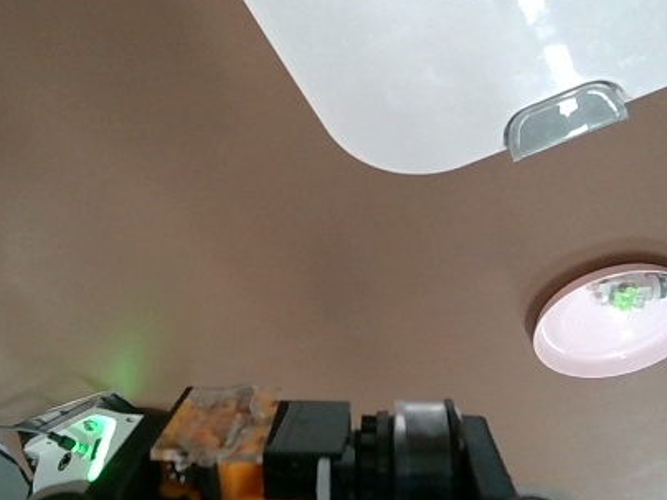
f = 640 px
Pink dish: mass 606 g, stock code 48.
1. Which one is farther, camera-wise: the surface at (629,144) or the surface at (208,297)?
surface at (208,297)
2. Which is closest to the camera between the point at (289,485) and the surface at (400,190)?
point at (289,485)
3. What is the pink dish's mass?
The pink dish's mass is 606 g.
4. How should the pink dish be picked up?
Grip it gently by the rim and keep it level so the small item inside doesn't fall out.
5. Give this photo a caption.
Robot's view of a brown tabletop
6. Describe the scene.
A plain brown surface holds a large white panel with rounded corners and a clear tab on its edge, partly out of view at the top. On the right is a shallow, pale pink round dish with a small clear and green item in it. Along the bottom are black and orange mechanical parts, with a white device glowing green at the left.
